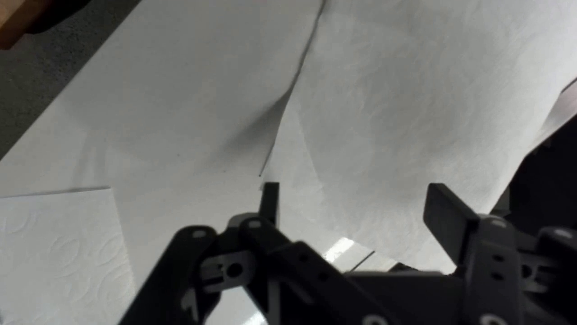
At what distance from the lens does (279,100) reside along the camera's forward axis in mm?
193

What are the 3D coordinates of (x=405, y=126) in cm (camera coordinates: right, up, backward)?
(6.9, 2.3, -20.0)

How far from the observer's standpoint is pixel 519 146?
0.207 metres

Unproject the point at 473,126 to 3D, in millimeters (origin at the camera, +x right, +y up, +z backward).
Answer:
(112, 23, -202)

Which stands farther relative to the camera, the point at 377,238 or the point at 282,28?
the point at 377,238

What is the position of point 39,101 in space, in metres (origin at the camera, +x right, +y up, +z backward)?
(-0.745, 0.185, -0.981)

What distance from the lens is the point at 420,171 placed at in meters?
0.208

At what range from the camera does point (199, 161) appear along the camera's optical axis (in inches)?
7.85

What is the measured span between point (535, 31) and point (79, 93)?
26.1 cm

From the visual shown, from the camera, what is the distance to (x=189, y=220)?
0.686 ft

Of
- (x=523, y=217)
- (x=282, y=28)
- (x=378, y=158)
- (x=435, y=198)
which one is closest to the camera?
(x=435, y=198)

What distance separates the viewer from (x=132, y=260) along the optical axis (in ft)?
0.701

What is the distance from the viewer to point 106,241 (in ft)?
0.684

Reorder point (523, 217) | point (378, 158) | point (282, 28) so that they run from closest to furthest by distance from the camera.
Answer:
point (282, 28) → point (378, 158) → point (523, 217)

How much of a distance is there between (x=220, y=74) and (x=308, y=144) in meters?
0.065

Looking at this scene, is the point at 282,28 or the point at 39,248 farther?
the point at 39,248

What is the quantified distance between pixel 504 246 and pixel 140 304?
0.341 ft

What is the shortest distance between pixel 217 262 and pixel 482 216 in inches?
4.00

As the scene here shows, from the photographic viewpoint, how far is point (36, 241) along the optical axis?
0.206 metres

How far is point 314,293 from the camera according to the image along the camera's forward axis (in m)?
0.079

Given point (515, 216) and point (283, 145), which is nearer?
point (283, 145)

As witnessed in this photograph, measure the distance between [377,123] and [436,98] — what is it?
3.7 centimetres

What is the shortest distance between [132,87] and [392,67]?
14.9cm
